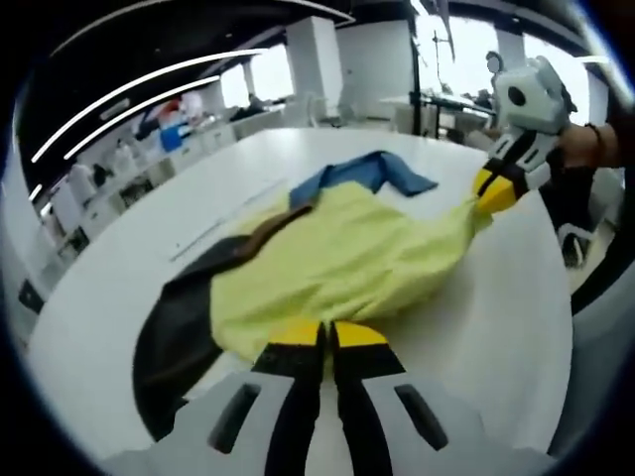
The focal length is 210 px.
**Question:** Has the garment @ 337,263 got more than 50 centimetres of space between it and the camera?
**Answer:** no

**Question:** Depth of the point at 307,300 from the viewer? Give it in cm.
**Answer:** 18.6 centimetres

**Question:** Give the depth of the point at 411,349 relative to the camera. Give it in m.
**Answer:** 0.152 metres

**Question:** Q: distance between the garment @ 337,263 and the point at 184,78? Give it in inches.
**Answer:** 266.1 inches

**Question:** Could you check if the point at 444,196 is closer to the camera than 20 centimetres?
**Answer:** no

